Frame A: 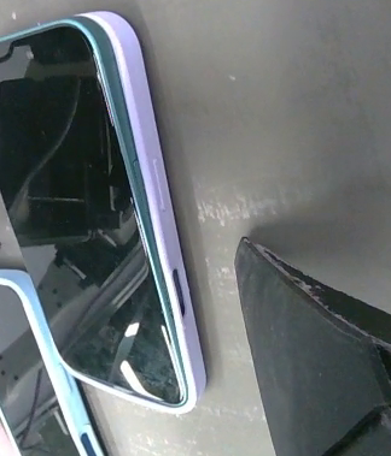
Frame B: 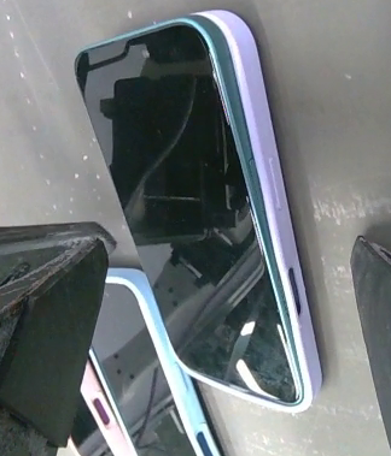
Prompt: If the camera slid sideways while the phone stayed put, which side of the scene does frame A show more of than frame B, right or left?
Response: right

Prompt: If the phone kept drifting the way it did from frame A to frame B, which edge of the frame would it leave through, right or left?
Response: right

